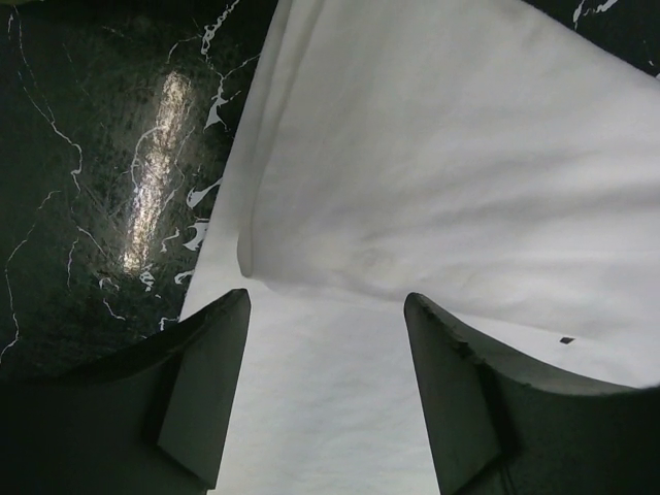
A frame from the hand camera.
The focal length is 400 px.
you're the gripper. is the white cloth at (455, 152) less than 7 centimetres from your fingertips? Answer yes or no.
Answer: No
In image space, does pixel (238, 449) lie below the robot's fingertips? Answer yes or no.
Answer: Yes
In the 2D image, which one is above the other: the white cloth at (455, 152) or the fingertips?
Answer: The white cloth at (455, 152)
